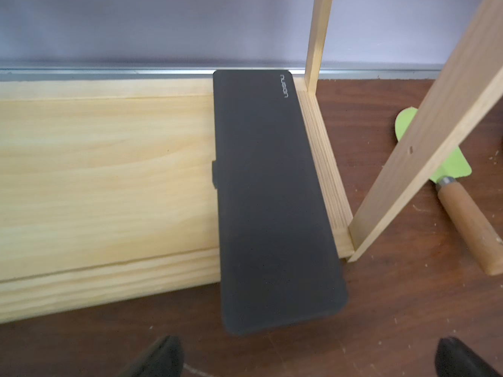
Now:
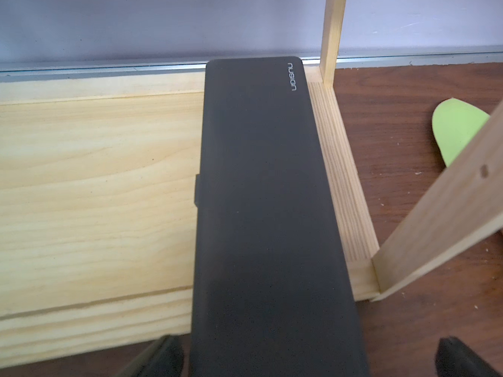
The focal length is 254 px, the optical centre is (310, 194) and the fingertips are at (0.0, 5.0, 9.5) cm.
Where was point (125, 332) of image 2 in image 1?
[159, 281]
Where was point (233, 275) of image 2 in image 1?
[248, 235]
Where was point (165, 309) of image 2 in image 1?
[191, 264]
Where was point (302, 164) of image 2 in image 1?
[296, 155]
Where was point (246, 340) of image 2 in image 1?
[261, 278]
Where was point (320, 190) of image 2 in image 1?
[310, 173]
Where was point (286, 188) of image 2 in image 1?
[284, 172]
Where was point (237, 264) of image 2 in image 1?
[251, 227]
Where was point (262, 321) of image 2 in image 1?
[272, 265]
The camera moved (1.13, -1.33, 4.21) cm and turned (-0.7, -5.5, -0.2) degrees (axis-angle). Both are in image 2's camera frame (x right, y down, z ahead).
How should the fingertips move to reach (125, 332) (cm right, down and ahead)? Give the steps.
In image 1: (159, 281)
Lens distortion: small
With the camera's turn undone = (159, 281) rotated by (0.7, 5.5, 0.2) degrees = (191, 273)
Parallax in x = 191 - 125 = 66 px
Pixels from centre = 191 - 310 = -119 px
Depth = (focal length * move right - pixels from centre * move ahead) / parallax = (254 * 1.13 - (-119) * 4.21) / 66 = (287.02 - (-500.99)) / 66 = 788.01 / 66 = 11.9 cm
Right of the camera ≈ -8.7 cm
Down from the camera ≈ 6.0 cm
Offset = (right, down, depth) - fingertips = (-8.7, 6.0, 11.9) - (0.0, 5.0, 9.5) = (-8.7, 1.0, 2.4) cm
If I closed now, would that point be between the fingertips? no
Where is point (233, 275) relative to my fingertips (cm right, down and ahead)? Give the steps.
In image 1: (248, 235)
Lens distortion: small
With the camera's turn undone = (248, 235) rotated by (0.7, 5.5, 0.2) degrees = (273, 231)
Parallax in y = 231 - 275 = -44 px
Pixels from centre = 231 - 194 = 37 px
Depth = (focal length * move down - pixels from centre * move ahead) / parallax = (254 * (-1.33) - 37 * 4.21) / (-44) = (-337.82 - 155.77) / (-44) = -493.59 / (-44) = 11.2 cm
Right of the camera ≈ -3.4 cm
Down from the camera ≈ 3.3 cm
Offset = (right, down, depth) - fingertips = (-3.4, 3.3, 11.2) - (0.0, 5.0, 9.5) = (-3.4, -1.7, 1.7) cm
If I closed now, would that point be between the fingertips? no
